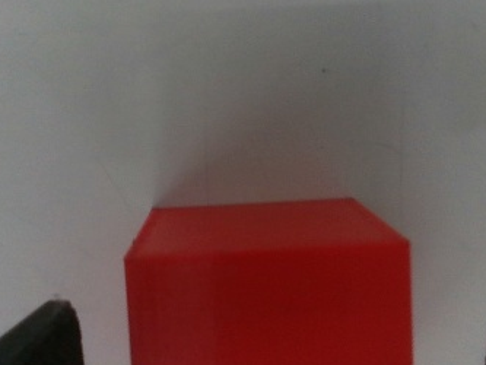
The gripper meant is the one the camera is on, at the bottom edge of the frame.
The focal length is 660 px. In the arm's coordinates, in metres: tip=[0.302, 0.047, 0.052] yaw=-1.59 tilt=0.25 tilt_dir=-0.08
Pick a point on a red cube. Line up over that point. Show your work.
Red cube: at (269, 320)
Spot straight below the gripper: (283, 355)
Gap right in the picture ≈ -0.003 m
Gap up in the picture ≈ 0.008 m
Picture right, in the arm's axes = (cos(yaw), sin(yaw)) = (cos(-1.59), sin(-1.59)) = (-0.019, -1.000)
Picture up, in the arm's axes = (-sin(yaw), cos(yaw)) = (1.000, -0.019)
Move = gap right × picture right + gap up × picture up = -0.003 × (-0.019, -1.000) + 0.008 × (1.000, -0.019) = (0.008, 0.003) m
New position = tip + move = (0.302, 0.047) + (0.008, 0.003) = (0.310, 0.050) m
Length of the move = √(0.008² + 0.003²) = 0.009 m
Lined up before the move (within 0.02 m)? 0.009 < 0.02, so yes
